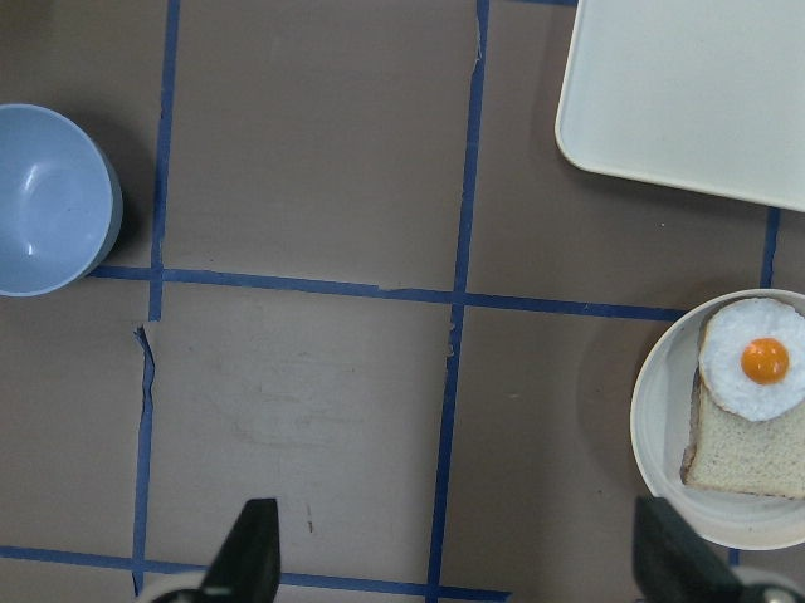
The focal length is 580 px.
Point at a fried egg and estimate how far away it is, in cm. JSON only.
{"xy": [752, 348], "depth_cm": 42.9}
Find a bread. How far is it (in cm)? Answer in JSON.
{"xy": [733, 455], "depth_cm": 44.4}
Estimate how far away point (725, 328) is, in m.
0.433
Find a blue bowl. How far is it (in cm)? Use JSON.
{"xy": [59, 187], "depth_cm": 45.5}
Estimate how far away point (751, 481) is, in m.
0.445
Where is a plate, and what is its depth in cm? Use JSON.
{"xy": [733, 520], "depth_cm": 45.5}
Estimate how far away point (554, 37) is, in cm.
45.2
